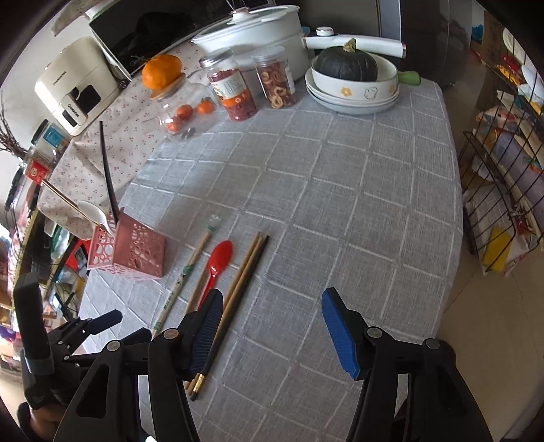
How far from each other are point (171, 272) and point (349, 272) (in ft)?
0.795

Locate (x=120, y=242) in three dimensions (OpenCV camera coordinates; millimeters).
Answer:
(-187, 4, 206)

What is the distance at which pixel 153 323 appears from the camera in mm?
261

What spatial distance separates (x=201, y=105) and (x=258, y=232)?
1.111ft

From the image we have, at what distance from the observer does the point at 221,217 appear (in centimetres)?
28.7

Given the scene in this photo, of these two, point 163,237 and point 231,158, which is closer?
point 163,237

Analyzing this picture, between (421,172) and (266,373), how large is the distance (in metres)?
0.326

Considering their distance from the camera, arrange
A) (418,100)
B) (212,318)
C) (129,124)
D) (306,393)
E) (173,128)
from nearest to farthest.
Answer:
1. (212,318)
2. (306,393)
3. (418,100)
4. (173,128)
5. (129,124)

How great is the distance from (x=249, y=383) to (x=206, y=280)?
0.142 meters

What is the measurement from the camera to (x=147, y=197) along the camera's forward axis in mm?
353

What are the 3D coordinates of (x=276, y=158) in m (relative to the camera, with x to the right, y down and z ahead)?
(0.005, -0.121, 0.297)

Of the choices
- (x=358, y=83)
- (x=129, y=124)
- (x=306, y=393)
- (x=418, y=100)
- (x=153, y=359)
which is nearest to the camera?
(x=153, y=359)

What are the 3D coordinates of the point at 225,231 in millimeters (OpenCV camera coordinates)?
(-64, -10, 278)

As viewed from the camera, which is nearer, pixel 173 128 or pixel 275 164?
pixel 275 164

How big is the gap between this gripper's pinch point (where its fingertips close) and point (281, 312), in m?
0.105

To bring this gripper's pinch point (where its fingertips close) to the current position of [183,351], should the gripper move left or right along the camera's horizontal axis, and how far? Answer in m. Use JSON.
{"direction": "left", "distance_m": 0.036}

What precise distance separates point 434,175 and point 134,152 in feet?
2.494

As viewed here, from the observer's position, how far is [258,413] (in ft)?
0.607

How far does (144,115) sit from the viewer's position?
18.36 inches

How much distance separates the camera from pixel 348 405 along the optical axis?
165 mm

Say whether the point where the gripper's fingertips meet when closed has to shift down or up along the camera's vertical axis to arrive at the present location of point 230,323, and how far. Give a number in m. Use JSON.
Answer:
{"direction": "down", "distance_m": 0.065}

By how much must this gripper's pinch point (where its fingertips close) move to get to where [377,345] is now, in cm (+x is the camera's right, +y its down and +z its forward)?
(3.9, 0.4, -6.4)

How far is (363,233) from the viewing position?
229mm

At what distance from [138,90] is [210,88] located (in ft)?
0.860

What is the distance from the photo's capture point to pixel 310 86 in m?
0.284

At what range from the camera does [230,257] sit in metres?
0.262
